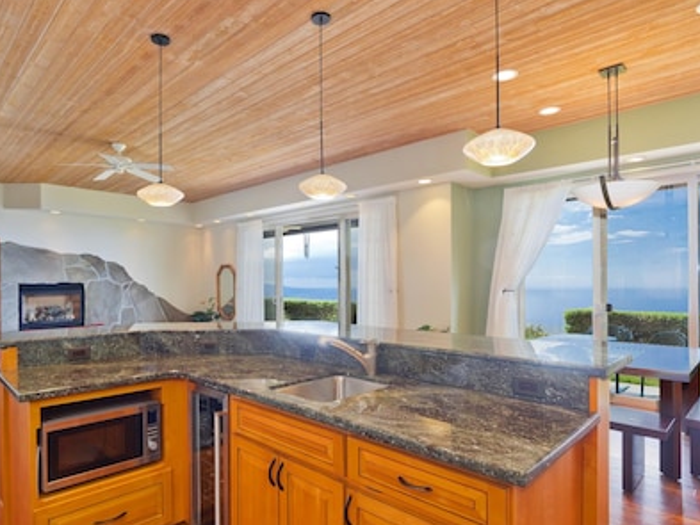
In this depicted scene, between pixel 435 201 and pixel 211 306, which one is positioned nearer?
pixel 435 201

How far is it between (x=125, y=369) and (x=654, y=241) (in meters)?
4.71

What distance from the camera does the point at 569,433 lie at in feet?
4.61

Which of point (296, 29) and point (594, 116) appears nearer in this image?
point (296, 29)

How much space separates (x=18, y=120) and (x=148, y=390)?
11.0ft

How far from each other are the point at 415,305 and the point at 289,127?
7.77 feet

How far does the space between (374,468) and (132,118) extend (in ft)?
12.7

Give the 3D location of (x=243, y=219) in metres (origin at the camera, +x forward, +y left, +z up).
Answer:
(7.82, 1.83, 0.70)

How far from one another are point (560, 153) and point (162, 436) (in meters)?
4.22

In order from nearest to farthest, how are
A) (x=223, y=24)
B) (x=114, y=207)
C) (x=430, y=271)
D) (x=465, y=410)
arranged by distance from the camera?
(x=465, y=410)
(x=223, y=24)
(x=430, y=271)
(x=114, y=207)

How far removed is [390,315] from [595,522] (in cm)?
406

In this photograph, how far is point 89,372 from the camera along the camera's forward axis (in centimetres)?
226

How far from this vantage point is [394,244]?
5538mm

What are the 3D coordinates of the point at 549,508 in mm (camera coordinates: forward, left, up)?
(1304, -565, -702)

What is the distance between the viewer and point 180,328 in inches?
114

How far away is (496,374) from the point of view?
1.87 m

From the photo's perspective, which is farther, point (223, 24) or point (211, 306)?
point (211, 306)

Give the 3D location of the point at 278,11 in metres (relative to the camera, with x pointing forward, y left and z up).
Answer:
(2.54, 0.39, 1.34)

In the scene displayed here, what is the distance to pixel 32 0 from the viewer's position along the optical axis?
7.86ft

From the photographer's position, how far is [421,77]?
3390 millimetres

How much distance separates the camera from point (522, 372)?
1.78m

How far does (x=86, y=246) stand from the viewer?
753 cm

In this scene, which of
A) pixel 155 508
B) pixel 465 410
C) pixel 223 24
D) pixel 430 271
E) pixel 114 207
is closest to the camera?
pixel 465 410
